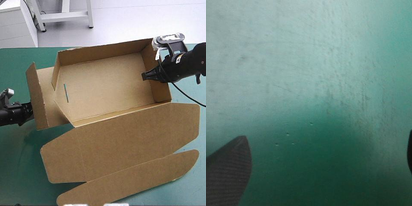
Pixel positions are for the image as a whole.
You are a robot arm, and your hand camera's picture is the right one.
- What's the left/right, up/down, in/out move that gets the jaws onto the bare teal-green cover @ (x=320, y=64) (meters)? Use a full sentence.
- I can touch the bare teal-green cover @ (x=320, y=64) with my fingertips by moving 0.01 m left, 0.01 m up and 0.14 m forward.
